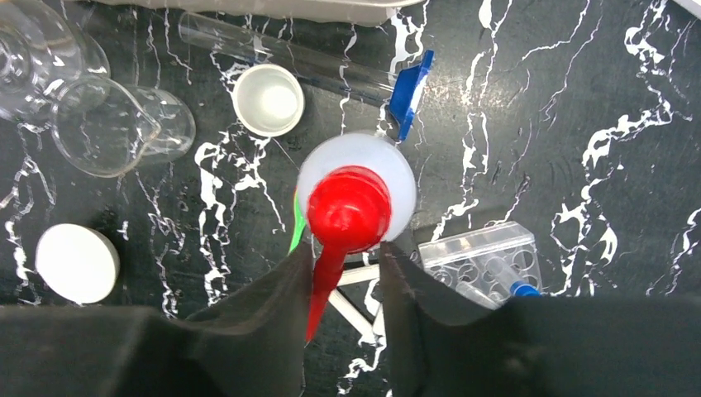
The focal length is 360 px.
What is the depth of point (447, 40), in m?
0.247
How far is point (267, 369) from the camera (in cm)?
6.6
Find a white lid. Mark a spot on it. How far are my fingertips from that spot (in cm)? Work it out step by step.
Where the fingertips would meet: pixel (332, 244), depth: about 14.9 cm
White lid: pixel (76, 252), depth: about 27.8 cm
Ahead = object depth - fingertip depth = 27.8 - 14.9 = 12.9 cm
Right of the fingertips: about -20.8 cm
Down from the fingertips: about 2.2 cm
Distance = sqrt(ahead^2 + right^2 + down^2) = sqrt(12.9^2 + (-20.8)^2 + 2.2^2) = 24.6 cm
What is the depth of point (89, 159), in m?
0.211
